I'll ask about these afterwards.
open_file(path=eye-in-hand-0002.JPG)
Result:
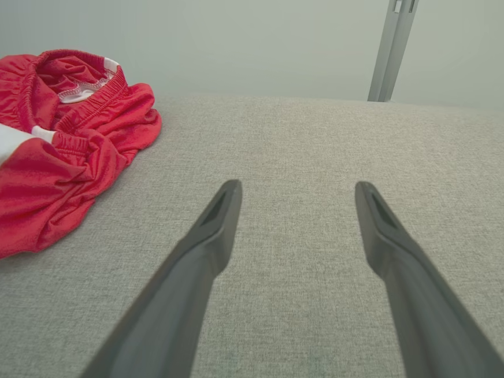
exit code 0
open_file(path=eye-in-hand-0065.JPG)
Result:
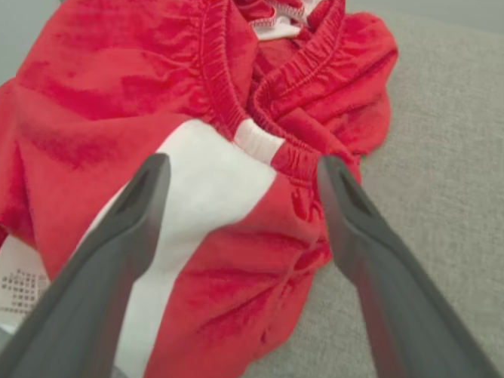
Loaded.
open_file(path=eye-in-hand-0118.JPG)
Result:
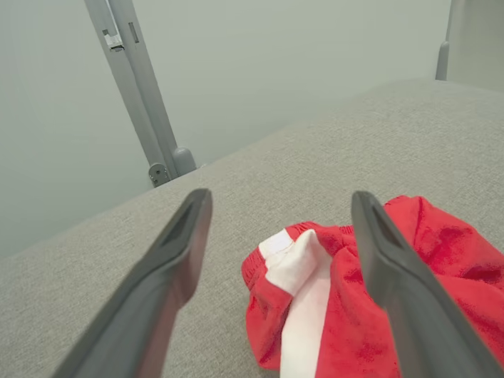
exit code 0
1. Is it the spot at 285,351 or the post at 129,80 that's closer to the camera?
The spot at 285,351
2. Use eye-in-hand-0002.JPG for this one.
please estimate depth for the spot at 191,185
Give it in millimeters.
Approximately 268 mm
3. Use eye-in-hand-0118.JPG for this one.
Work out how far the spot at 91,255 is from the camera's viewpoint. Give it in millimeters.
Approximately 342 mm
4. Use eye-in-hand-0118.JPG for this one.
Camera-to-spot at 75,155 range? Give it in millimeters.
Approximately 642 mm
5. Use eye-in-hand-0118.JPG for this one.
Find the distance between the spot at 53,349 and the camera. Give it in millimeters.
Approximately 259 mm
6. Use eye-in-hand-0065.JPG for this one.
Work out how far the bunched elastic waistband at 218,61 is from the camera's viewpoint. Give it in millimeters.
Approximately 175 mm
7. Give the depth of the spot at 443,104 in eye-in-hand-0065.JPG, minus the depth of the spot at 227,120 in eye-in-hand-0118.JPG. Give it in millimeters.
-557 mm
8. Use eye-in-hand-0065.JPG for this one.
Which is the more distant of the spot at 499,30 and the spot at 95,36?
The spot at 499,30
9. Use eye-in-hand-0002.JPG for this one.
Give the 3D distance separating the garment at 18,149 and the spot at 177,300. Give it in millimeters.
Approximately 202 mm
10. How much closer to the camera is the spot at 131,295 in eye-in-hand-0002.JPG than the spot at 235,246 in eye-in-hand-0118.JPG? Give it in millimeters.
116 mm
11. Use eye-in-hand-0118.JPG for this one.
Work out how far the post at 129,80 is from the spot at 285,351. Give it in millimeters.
Approximately 597 mm
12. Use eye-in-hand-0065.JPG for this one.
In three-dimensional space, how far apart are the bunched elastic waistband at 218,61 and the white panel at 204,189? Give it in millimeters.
Approximately 82 mm
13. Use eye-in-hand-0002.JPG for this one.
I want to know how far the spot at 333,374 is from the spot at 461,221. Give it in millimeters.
Approximately 166 mm
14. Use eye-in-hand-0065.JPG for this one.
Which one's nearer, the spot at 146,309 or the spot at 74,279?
The spot at 74,279
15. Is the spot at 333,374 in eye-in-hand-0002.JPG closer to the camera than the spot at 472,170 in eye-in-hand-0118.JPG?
Yes
